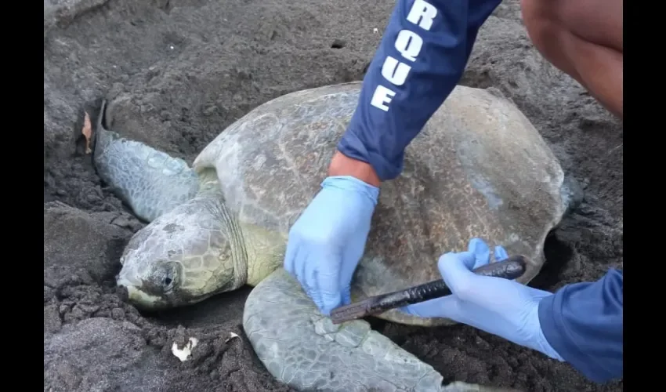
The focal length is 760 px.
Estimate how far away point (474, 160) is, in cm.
114.8
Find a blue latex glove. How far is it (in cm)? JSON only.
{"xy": [487, 299], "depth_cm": 92.4}
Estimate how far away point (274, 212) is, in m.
1.11
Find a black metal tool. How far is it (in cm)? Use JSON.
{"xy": [423, 292], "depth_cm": 95.1}
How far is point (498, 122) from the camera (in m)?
1.22
